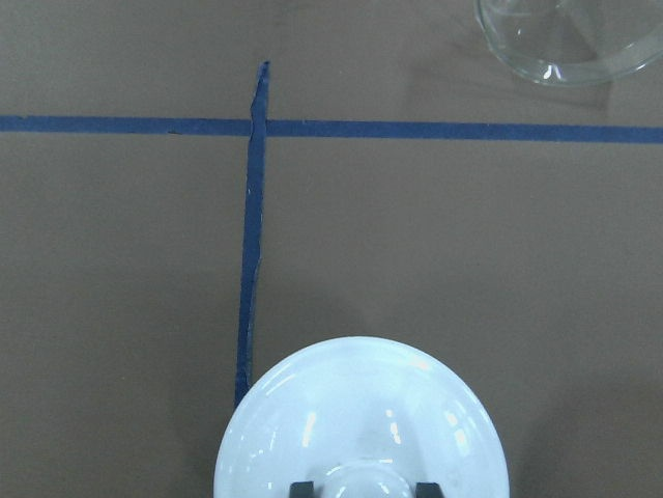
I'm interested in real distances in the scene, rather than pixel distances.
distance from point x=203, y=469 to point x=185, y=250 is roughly 4.3 inches
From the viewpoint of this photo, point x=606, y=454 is 9.3 inches away.
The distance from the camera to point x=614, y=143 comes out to 10.4 inches.
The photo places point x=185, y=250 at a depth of 10.1 inches.
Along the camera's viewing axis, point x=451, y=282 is 9.9 inches out.
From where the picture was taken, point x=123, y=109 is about 10.6 inches away.
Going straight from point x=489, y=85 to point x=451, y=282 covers 4.5 inches.
